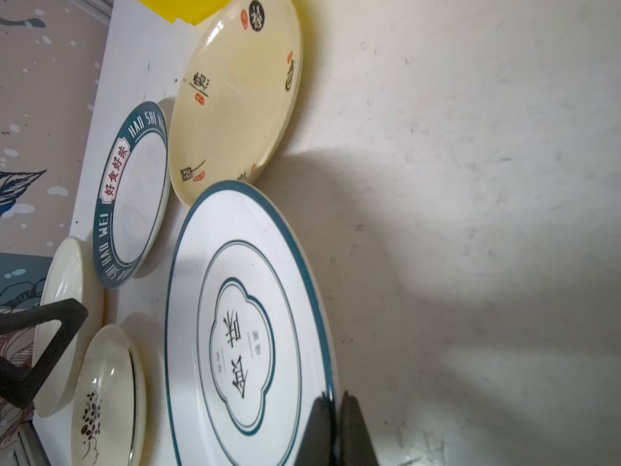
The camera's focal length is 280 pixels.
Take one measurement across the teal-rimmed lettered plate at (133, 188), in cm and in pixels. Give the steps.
Physical size: about 17.7 cm
Edges: (115, 287), (150, 102)
Size in the image = sqrt((150 - 115)^2 + (287 - 102)^2) = 188 px
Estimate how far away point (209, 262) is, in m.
0.181
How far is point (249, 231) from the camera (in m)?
0.147
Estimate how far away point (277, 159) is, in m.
0.183
